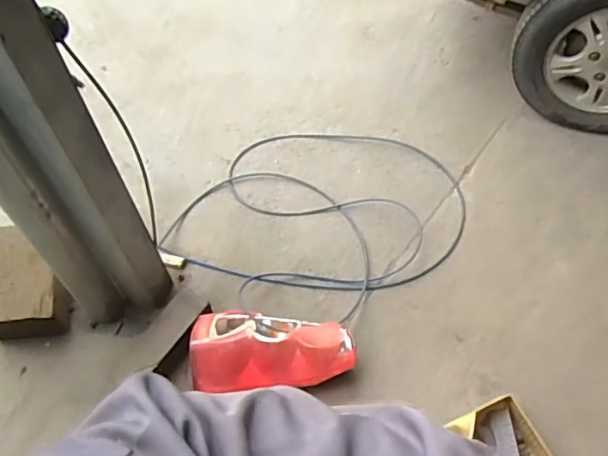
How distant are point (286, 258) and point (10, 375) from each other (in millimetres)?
797

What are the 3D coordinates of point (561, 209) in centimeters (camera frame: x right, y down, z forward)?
(81.0, -6.0, 168.8)

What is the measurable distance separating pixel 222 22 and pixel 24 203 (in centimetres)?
157.8

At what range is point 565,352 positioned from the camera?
1.381 metres

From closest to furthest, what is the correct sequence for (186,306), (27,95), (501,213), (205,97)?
(27,95) < (186,306) < (501,213) < (205,97)

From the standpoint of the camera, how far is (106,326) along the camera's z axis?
5.059 feet

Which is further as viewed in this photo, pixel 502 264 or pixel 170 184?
pixel 170 184

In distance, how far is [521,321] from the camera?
1455mm

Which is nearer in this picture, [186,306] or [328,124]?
[186,306]

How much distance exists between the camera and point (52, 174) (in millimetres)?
1111

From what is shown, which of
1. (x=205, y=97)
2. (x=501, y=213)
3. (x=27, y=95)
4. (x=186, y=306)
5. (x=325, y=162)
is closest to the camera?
(x=27, y=95)

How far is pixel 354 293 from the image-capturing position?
1.542 m

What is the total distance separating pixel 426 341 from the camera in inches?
57.00

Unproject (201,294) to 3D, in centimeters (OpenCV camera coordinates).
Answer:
(-28.7, 18.8, 152.4)

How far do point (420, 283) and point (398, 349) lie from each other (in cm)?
22.1

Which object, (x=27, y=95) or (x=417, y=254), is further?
(x=417, y=254)

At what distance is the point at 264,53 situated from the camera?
227.8 cm

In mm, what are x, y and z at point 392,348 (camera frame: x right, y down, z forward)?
(237, 320, 1437)

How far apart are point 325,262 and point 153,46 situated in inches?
53.50

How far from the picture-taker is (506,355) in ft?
4.596

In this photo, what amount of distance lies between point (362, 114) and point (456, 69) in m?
0.463

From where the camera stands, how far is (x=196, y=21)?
2447 mm

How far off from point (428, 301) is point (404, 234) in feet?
0.773
